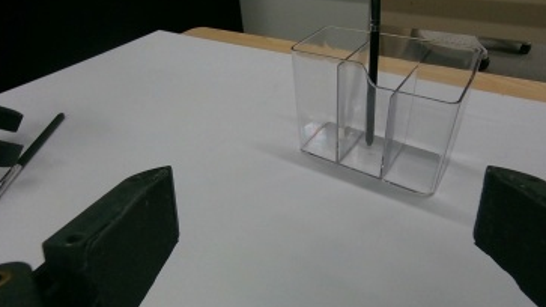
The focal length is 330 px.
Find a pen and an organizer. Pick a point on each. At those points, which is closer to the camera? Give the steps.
Pen: pixel (11, 175), depth ≈ 31.2 cm
Organizer: pixel (427, 68), depth ≈ 25.7 cm
Depths: 25.7 < 31.2
Closer: organizer
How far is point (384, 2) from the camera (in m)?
1.399
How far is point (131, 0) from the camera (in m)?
1.229
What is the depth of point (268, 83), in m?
0.431
